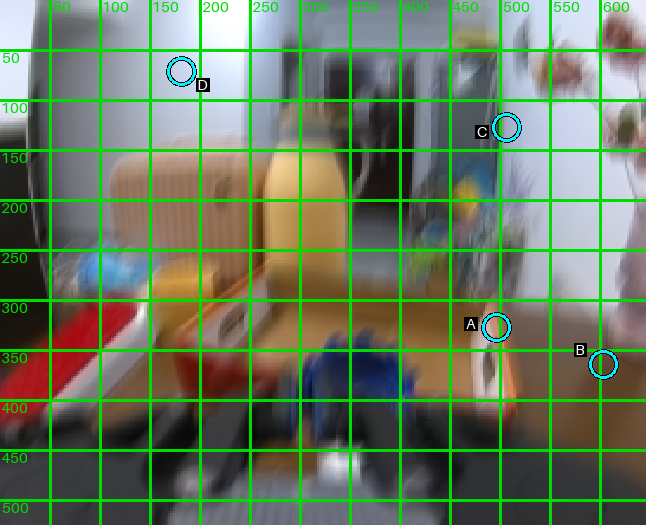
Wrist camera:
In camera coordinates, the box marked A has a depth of 0.4 m.
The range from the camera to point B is 0.4 m.
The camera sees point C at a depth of 2.4 m.
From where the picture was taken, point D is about 2.7 m away.
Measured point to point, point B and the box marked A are 0.2 m apart.
